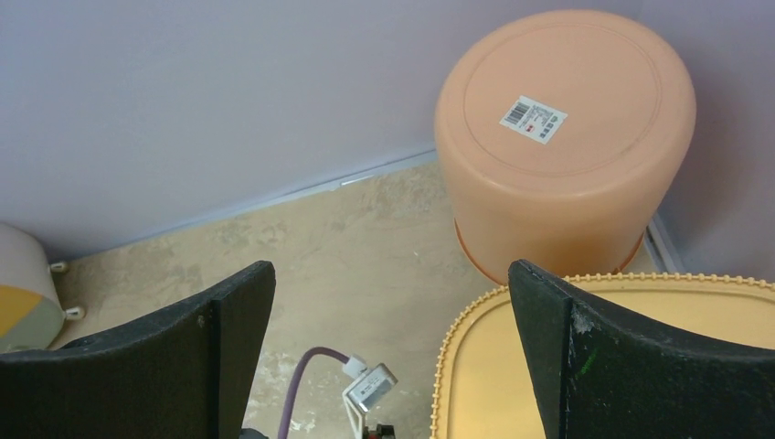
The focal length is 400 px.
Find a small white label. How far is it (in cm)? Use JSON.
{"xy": [534, 119], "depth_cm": 31.4}
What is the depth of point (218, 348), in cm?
10.0
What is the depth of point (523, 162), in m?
0.303
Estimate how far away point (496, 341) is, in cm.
22.3
